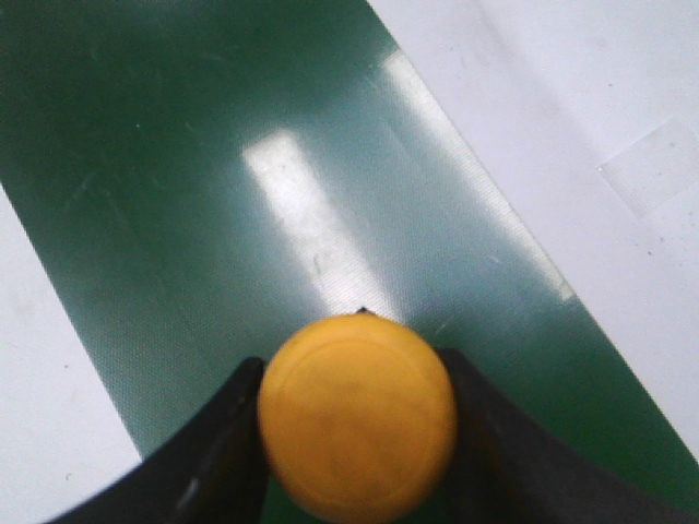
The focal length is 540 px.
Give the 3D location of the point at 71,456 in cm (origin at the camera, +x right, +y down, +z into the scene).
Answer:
(-12.4, 9.4, 24.6)

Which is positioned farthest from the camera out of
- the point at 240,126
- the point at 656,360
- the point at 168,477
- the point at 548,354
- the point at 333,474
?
the point at 656,360

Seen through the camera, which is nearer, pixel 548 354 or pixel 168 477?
pixel 168 477

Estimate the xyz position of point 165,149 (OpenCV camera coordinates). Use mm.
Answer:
(-65, -36, 194)

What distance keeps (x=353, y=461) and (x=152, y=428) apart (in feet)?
0.35

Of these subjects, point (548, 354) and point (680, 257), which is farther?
point (680, 257)

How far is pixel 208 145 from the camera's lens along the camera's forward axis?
0.634 ft

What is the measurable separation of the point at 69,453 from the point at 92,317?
3.95 inches

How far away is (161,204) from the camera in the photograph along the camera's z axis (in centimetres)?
19.0

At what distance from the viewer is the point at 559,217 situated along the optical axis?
0.25 metres

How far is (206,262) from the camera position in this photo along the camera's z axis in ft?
0.61

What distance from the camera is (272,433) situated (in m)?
0.10

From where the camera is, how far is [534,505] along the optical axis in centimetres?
6.3

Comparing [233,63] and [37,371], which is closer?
[233,63]

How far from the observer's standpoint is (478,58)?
0.883 ft

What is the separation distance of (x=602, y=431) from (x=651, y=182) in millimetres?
138

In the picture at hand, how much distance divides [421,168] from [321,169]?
0.04 m

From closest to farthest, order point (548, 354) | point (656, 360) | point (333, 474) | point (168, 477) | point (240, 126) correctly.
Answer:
point (168, 477), point (333, 474), point (548, 354), point (240, 126), point (656, 360)

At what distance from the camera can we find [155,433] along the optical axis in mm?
176

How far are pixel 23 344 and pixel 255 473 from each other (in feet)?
0.69

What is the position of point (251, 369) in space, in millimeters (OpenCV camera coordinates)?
(-18, 23, 105)

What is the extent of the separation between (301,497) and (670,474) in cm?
12.8

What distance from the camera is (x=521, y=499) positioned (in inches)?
2.53
